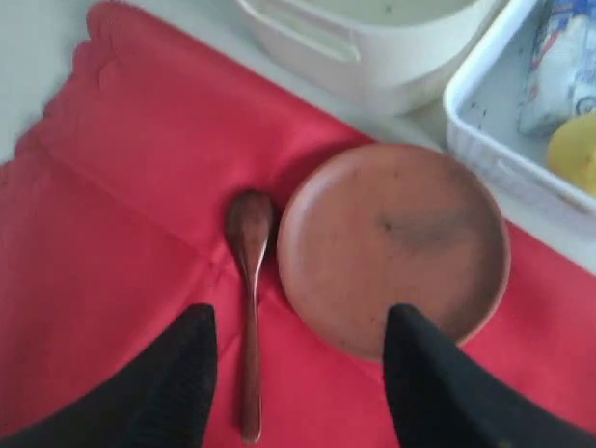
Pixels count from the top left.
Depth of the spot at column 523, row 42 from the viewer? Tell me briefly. 13.2 in, roughly.
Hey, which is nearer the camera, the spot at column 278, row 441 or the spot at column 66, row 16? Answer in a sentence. Pretty sure it's the spot at column 278, row 441.
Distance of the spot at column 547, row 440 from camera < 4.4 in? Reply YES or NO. YES
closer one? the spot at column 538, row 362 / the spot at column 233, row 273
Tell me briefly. The spot at column 538, row 362.
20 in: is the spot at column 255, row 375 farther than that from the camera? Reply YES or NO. NO
